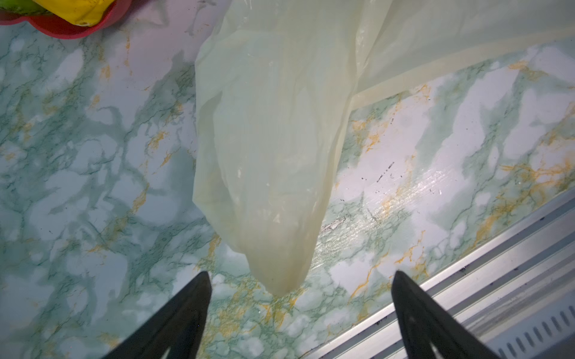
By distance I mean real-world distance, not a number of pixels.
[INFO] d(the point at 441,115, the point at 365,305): 8.5 inches
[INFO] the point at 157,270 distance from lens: 9.2 inches
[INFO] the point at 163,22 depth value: 8.9 inches
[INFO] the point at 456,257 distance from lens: 8.8 inches
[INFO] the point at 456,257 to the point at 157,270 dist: 13.4 inches
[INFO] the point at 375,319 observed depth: 9.0 inches
